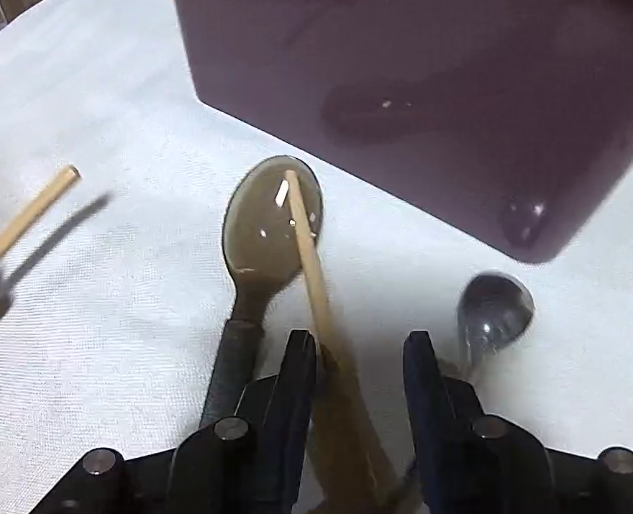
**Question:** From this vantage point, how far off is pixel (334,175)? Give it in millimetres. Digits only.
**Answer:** 169

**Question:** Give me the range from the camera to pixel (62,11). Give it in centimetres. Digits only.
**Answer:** 25.4

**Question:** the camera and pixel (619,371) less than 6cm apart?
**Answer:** No.

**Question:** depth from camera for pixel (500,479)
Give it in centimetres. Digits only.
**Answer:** 6.4

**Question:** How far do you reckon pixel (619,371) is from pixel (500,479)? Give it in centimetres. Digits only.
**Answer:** 9.6

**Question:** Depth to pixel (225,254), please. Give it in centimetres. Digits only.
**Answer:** 14.9

